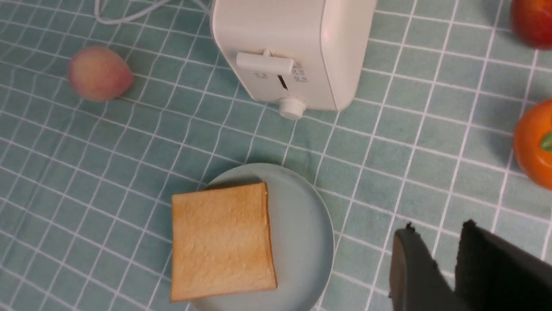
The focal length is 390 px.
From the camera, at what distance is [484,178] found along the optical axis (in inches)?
16.78

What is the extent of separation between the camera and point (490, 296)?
89mm

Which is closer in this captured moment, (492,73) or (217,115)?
(492,73)

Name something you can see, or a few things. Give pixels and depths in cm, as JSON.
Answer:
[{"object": "plate", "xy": [302, 233], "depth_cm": 45.2}]

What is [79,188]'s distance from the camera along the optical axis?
0.566m

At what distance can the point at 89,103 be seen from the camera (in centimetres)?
60.9

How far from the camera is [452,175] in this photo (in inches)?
17.16

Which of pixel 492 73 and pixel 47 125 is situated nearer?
pixel 492 73

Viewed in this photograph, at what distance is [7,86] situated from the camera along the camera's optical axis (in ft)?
2.214

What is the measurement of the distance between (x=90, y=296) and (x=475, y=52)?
56.8cm

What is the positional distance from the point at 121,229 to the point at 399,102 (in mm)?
396

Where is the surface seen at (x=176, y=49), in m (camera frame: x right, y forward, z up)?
(-0.164, 0.595, 0.171)

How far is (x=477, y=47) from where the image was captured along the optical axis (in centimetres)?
47.0

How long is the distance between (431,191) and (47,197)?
0.531 metres

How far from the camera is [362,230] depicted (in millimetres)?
444

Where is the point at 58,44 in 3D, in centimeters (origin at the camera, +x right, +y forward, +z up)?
(-38.4, 66.8, 20.1)

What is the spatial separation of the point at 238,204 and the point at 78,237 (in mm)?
264

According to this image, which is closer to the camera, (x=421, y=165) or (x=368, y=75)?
(x=421, y=165)
